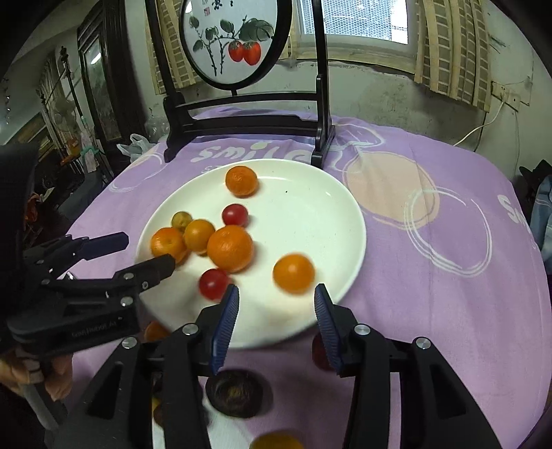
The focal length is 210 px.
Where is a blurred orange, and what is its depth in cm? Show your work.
Pixel: (294, 273)
Edge pixels: (285, 292), (304, 254)
Span in pixels = √((304 − 285)² + (292 − 254)²) = 42 px
Actual span ≈ 3.5 cm
Distance = focal length × actual span ÷ span in pixels = 210 × 3.5 ÷ 42 = 17.5 cm
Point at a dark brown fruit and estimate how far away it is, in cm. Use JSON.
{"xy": [236, 392], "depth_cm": 12.5}
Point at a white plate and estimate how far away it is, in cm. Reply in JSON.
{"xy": [321, 207], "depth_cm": 25.2}
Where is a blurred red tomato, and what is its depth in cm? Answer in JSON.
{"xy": [213, 284], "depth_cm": 17.7}
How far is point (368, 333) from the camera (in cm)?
7.2
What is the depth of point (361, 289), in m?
0.190
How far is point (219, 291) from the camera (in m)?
0.177
